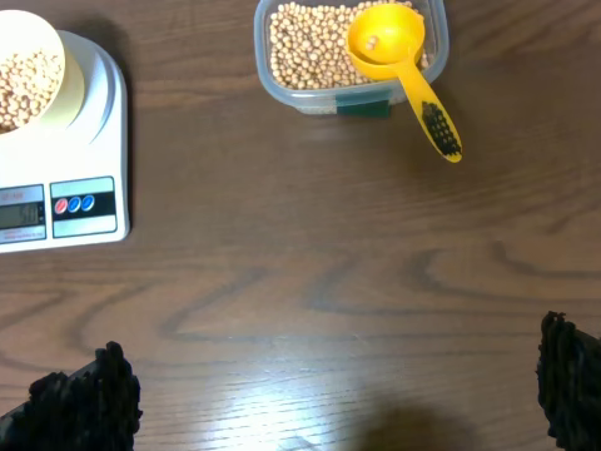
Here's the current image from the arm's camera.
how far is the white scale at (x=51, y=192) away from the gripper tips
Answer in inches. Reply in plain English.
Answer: Straight-line range from the fingertips to the white scale: 15.9 inches.
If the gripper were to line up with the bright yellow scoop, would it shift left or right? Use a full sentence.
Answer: The side of the gripper that the bright yellow scoop is on is the right.
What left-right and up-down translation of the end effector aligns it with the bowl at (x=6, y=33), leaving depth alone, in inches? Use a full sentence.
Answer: The alignment correction needed for the bowl at (x=6, y=33) in the end effector's frame is 11.3 inches to the left and 3.0 inches up.
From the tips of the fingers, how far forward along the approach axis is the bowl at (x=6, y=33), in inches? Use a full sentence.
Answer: The fingertips would come level with the bowl at (x=6, y=33) after a forward move of 13.0 inches.
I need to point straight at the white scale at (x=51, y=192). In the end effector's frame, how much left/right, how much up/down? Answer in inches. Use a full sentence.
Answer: The sideways and vertical offset from the gripper's axis to the white scale at (x=51, y=192) is 10.5 inches to the left and 2.6 inches down.
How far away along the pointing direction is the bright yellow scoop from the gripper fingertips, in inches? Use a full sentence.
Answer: The forward distance from the fingertips along the gripper's pointing direction to the bright yellow scoop is 12.2 inches.
